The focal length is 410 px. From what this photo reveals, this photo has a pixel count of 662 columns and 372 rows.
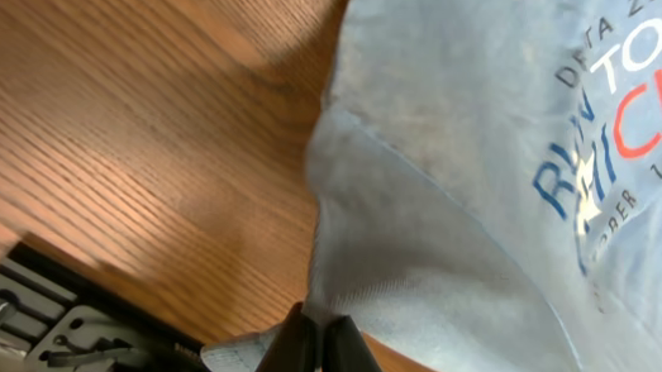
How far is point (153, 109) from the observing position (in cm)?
25.8

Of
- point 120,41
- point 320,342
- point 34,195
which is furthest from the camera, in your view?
point 34,195

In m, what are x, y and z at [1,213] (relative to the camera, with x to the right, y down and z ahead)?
(-0.217, 0.018, 0.264)

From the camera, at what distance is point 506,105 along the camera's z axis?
0.968 feet

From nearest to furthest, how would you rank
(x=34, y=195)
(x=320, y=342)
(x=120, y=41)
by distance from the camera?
1. (x=320, y=342)
2. (x=120, y=41)
3. (x=34, y=195)

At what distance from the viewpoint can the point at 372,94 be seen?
276 millimetres

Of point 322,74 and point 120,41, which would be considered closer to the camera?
point 120,41

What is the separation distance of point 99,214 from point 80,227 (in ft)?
0.054

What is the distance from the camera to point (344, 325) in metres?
0.080

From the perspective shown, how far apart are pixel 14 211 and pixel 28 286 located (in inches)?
2.00

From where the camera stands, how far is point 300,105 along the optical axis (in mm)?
277

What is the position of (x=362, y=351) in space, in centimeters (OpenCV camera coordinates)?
(0.5, 2.8, 7.0)

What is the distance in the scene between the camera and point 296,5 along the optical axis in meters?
0.250

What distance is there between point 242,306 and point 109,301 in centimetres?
9.9

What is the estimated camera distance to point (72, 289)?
276 mm

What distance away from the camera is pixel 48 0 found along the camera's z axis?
222mm

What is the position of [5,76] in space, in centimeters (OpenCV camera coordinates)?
(-19.0, -6.4, 23.2)

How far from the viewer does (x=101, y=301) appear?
0.281 metres

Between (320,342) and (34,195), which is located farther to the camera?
(34,195)

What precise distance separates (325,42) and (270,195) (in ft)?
0.373

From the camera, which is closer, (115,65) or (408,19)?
(115,65)

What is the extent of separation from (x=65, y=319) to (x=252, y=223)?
143 millimetres

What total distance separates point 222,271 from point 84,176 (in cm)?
11.9
